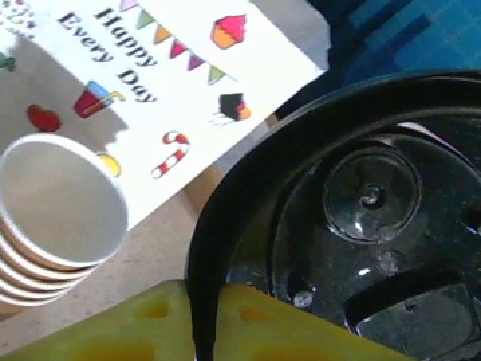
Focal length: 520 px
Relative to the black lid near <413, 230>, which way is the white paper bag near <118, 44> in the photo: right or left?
left
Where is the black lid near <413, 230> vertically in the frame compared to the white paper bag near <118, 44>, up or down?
down
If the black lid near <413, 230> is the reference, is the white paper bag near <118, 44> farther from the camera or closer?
farther
